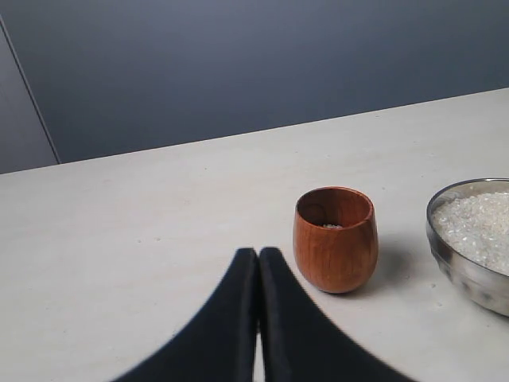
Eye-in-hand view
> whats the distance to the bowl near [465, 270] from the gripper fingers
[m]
roughly 0.236 m
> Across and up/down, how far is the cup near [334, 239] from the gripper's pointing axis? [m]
right: 0.064 m / down: 0.090 m
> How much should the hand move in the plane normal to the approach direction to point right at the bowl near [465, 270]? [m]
right: 0.155 m / down: 0.098 m
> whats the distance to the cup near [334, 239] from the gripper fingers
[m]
roughly 0.208 m
